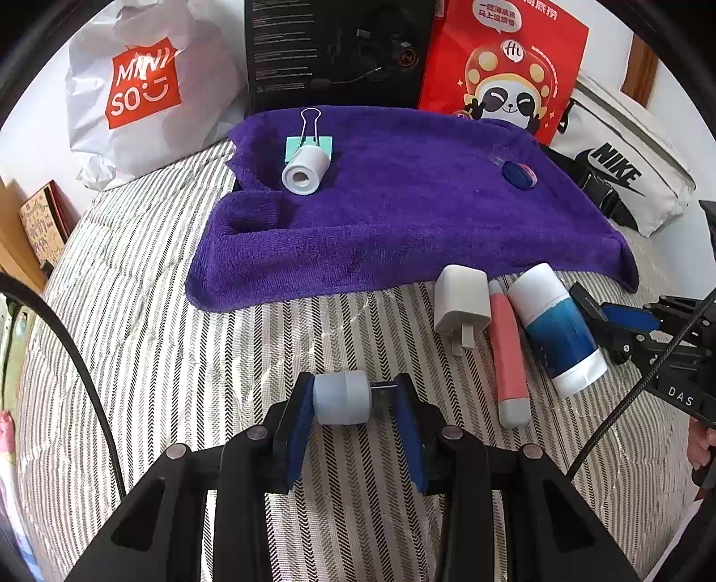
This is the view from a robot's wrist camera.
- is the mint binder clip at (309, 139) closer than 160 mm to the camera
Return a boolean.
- false
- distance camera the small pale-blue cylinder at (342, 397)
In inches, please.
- In this image, the depth of the small pale-blue cylinder at (342, 397) is roughly 4.1 in.
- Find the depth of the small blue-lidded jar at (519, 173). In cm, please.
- From where the picture was taken, the small blue-lidded jar at (519, 173) is about 22.2 cm away.
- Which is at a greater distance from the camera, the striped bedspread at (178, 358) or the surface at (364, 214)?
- Between the surface at (364, 214) and the striped bedspread at (178, 358), the one that lies farther from the camera is the surface at (364, 214).
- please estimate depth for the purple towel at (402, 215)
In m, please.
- The estimated depth of the purple towel at (402, 215) from the camera is 0.185 m.
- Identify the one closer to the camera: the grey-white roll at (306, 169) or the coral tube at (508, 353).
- Of the grey-white roll at (306, 169) and the coral tube at (508, 353), nearest the camera position is the coral tube.
